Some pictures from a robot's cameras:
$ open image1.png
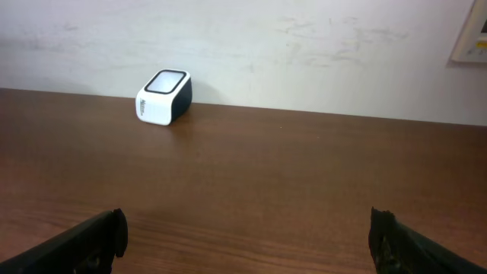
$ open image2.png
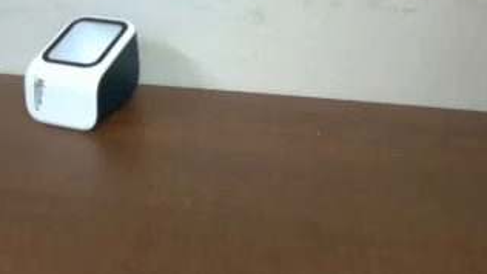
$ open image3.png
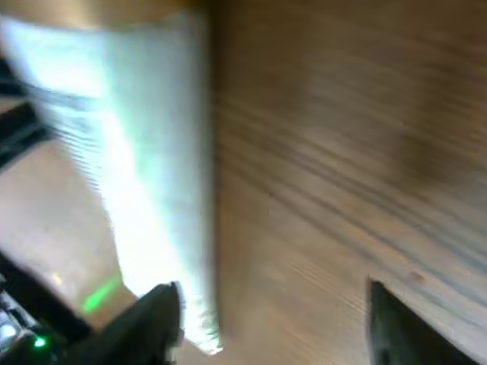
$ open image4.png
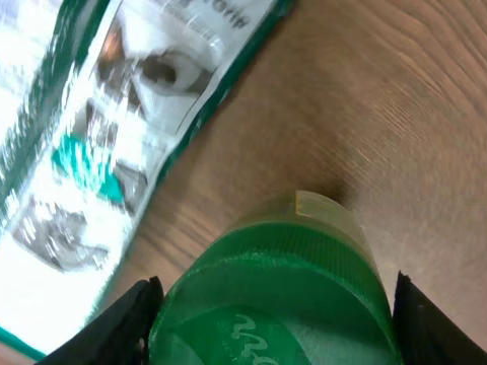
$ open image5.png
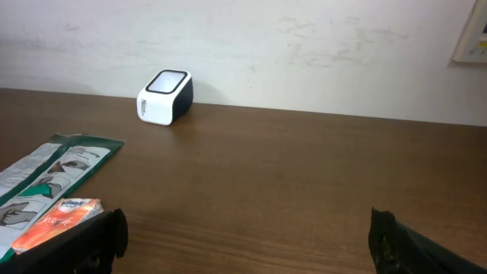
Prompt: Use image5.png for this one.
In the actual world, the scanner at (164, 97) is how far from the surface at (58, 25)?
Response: Best guess: 37.2 cm.

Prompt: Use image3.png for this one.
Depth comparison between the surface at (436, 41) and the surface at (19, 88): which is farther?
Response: Farther: the surface at (19, 88)

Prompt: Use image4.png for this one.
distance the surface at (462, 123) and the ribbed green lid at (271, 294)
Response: My estimate is 13.9 cm.

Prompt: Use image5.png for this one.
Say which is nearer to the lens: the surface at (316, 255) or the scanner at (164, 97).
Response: the surface at (316, 255)

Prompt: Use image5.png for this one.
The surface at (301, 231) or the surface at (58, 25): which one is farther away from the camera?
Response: the surface at (58, 25)

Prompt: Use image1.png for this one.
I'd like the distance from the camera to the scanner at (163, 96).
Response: About 51.8 cm.

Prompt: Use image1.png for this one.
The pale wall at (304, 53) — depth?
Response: Depth: 55.8 cm.

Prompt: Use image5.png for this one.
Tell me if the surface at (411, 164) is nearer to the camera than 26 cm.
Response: No

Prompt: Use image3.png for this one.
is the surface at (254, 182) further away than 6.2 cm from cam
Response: Yes

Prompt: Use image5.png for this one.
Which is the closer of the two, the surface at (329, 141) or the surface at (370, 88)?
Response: The surface at (329, 141) is nearer.

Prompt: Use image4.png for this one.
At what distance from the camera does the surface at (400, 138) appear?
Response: Approximately 16.0 cm.

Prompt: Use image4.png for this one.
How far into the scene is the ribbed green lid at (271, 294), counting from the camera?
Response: Estimated at 8.0 cm.

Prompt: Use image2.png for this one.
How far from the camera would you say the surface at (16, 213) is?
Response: Maybe 40.4 cm.

